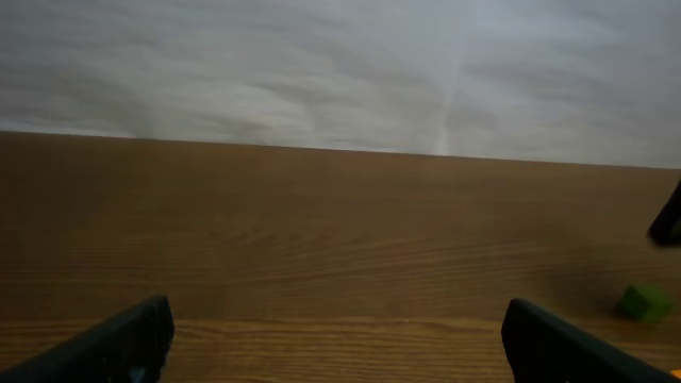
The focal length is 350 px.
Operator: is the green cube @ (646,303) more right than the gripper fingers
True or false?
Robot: true
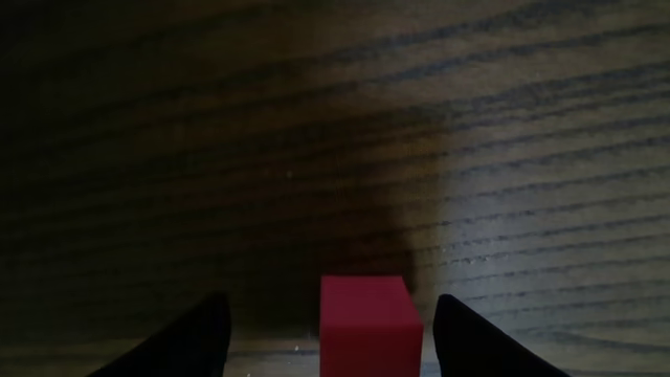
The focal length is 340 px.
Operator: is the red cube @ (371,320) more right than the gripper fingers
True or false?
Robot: true
